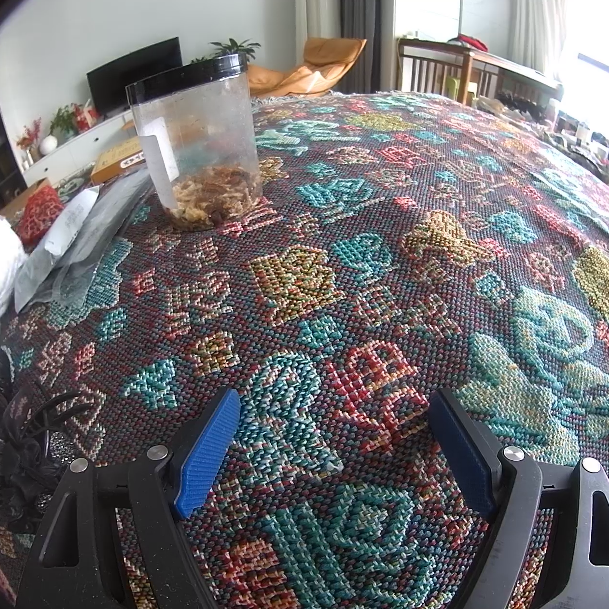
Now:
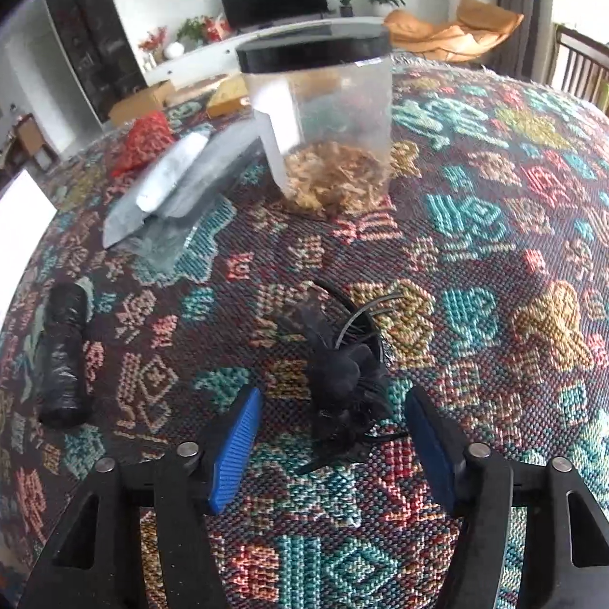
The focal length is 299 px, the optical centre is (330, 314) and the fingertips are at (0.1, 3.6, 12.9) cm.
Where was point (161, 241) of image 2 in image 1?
[69, 285]
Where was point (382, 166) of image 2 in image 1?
[253, 175]
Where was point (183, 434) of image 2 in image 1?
[122, 448]
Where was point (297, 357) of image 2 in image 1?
[216, 331]
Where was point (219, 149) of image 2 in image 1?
[108, 202]
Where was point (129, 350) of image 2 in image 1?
[54, 391]
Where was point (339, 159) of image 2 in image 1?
[216, 177]
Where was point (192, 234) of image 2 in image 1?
[96, 273]
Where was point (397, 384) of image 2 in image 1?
[317, 322]
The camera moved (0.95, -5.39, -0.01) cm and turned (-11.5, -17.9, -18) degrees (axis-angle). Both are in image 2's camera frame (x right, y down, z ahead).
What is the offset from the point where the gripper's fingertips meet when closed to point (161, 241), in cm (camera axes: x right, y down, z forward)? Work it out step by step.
Match in image 1: (69, 285)
Lens distortion: too large to triangulate
Depth ≈ 19.3 cm
Right of the camera ≈ -12.6 cm
Down from the camera ≈ -5.5 cm
From the fingertips = (right, down, depth) - fingertips = (-12.6, -5.5, 19.3) - (0.1, 3.6, 12.9) = (-12.7, -9.1, 6.4) cm
Is that point where the fingertips would close? no
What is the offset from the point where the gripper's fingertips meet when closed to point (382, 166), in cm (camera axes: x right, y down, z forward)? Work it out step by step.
Match in image 1: (253, 175)
Lens distortion: too large to triangulate
Depth ≈ 17.4 cm
Right of the camera ≈ 3.4 cm
Down from the camera ≈ -9.5 cm
From the fingertips = (right, down, depth) - fingertips = (3.4, -9.5, 17.4) - (0.1, 3.6, 12.9) = (3.3, -13.1, 4.5) cm
Is that point where the fingertips would close? no
